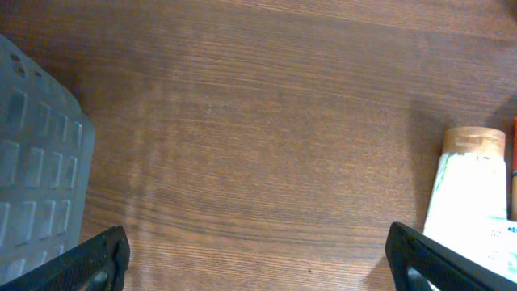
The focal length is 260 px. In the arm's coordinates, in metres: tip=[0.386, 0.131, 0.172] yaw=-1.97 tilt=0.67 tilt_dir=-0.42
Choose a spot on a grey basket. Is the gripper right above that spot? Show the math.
Grey basket: pixel (47, 133)
Spot straight below the gripper: (254, 215)
Offset right in the image ≈ -0.162 m
Offset up in the image ≈ 0.062 m
Image right, in the arm's axes = (cos(yaw), sin(yaw)) = (cos(-1.97), sin(-1.97)) = (-0.389, -0.921)
Image up, in the arm's axes = (-sin(yaw), cos(yaw)) = (0.921, -0.389)
Move = offset right × image right + offset up × image up = -0.162 × (-0.389, -0.921) + 0.062 × (0.921, -0.389) = (0.120, 0.125) m
New position = tip + move = (0.386, 0.131) + (0.120, 0.125) = (0.506, 0.256) m
Distance to move = √(0.120² + 0.125²) = 0.173 m
Lined up (within 0.02 m)? 0.173 ≥ 0.02, so no
